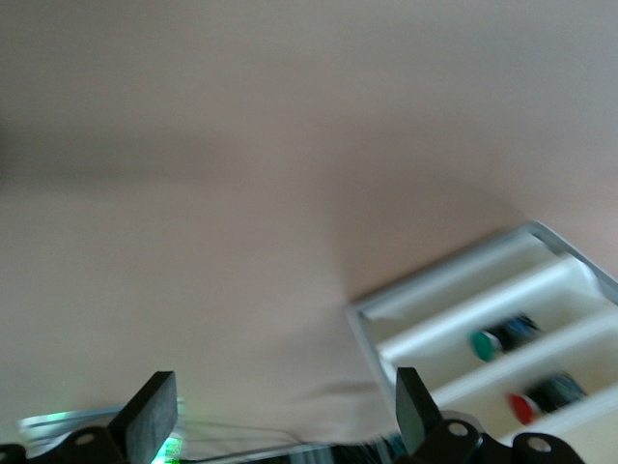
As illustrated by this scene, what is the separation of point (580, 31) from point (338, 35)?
23.8cm

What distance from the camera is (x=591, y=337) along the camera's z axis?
0.411 meters

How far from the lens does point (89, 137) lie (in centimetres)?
29.8

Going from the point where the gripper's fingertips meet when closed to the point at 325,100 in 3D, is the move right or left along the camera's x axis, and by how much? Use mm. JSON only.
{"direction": "right", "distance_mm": 23}

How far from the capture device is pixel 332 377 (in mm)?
630

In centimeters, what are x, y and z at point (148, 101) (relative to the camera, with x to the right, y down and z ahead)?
(-12.9, -10.6, 29.3)

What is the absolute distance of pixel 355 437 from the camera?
2.693 feet

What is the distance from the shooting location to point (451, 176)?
1.371ft

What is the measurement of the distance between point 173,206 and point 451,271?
35.3 centimetres

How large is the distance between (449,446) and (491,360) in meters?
0.422

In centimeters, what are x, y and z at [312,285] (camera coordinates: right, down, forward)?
(0.0, 6.2, 47.3)

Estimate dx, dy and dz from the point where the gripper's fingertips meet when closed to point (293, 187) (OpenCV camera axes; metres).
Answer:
(-0.009, -0.111, 0.212)

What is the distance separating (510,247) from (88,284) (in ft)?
1.646

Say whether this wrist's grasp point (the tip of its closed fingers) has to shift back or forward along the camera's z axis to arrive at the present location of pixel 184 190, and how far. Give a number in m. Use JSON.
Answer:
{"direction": "forward", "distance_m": 0.184}

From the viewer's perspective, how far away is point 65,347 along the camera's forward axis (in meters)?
0.433

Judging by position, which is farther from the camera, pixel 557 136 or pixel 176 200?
pixel 557 136

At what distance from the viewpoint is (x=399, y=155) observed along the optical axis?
0.383m

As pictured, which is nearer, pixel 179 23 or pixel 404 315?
pixel 179 23

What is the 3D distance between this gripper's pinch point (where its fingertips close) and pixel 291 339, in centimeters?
37.9

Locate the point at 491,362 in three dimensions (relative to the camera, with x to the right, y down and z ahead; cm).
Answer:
(22.2, 15.7, 46.1)

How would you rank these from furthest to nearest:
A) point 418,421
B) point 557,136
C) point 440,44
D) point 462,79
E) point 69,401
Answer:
point 69,401
point 557,136
point 462,79
point 440,44
point 418,421

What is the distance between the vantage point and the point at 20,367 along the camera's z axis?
43.6 cm

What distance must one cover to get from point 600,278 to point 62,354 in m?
0.624

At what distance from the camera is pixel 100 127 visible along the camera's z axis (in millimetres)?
296

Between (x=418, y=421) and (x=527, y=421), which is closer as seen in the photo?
(x=418, y=421)

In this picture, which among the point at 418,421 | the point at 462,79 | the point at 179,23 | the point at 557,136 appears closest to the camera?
the point at 418,421

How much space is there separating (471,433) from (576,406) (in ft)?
1.188
